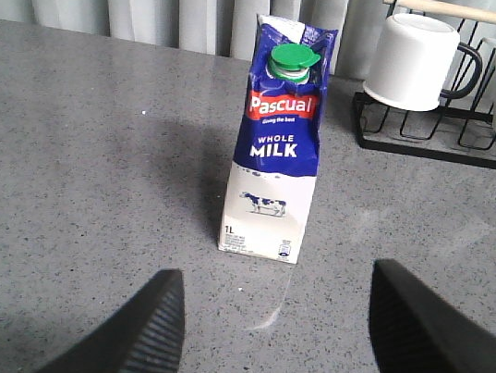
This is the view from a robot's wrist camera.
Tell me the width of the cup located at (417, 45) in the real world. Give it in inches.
4.9 inches
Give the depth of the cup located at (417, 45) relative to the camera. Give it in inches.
19.7 inches
